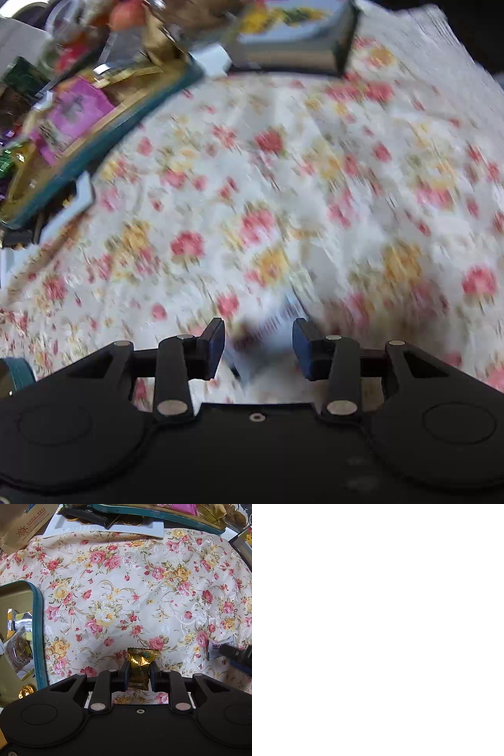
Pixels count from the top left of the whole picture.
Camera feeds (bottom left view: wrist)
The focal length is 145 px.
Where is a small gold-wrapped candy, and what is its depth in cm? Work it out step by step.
Location: (140, 668)
Edge pixels: (139, 689), (143, 648)
Size in the image = sqrt((143 - 139)^2 + (689 - 648)^2) = 41 px
Physical size: about 4.3 cm
Distance = focal length * physical size / size in the image = 145 * 4.3 / 41 = 15.2 cm
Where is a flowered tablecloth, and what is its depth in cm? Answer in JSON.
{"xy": [139, 591], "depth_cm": 21.3}
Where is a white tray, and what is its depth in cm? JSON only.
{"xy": [111, 528], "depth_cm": 19.7}
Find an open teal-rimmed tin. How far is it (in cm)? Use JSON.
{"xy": [37, 630], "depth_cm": 16.4}
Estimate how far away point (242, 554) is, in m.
0.258
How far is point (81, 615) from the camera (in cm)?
19.7
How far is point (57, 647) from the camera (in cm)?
18.8
